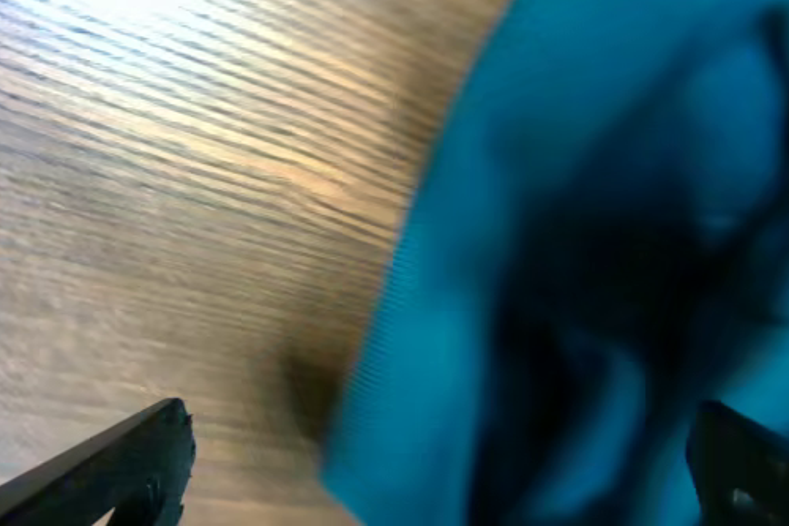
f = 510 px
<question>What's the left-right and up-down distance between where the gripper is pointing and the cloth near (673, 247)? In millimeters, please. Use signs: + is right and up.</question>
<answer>[66, 7]</answer>
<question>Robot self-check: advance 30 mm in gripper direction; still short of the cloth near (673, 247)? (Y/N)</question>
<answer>Y</answer>
